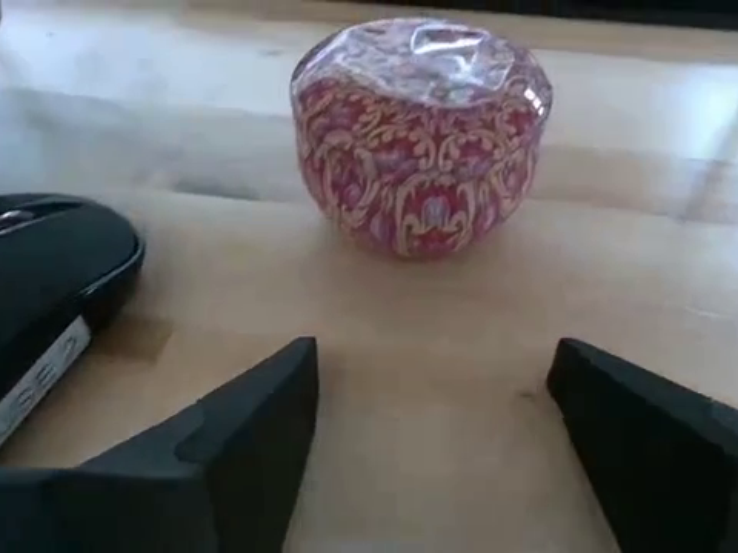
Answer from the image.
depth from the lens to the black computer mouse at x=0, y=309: 0.10 m
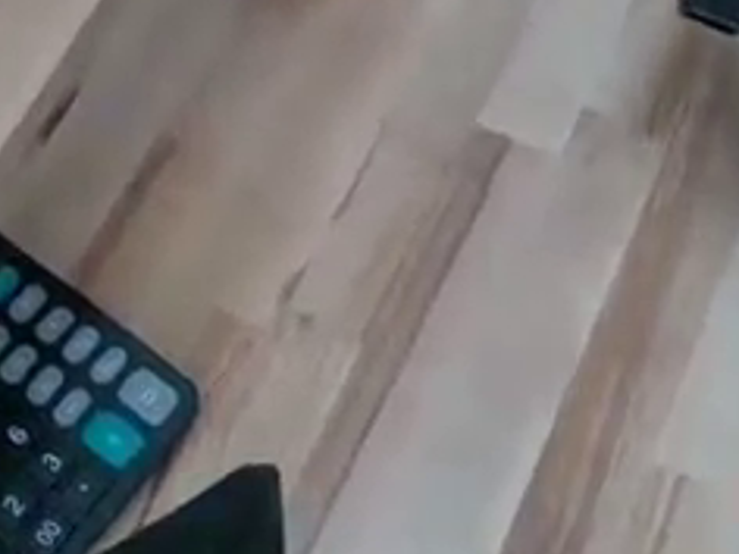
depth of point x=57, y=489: 0.41 m
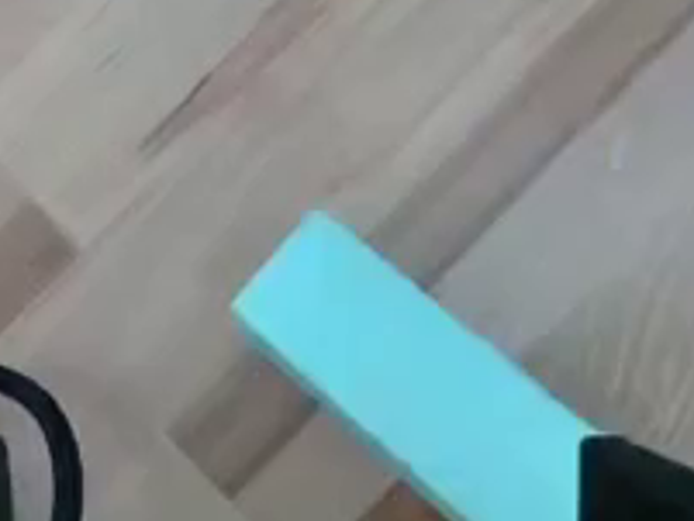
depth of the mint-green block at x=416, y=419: 0.21 m
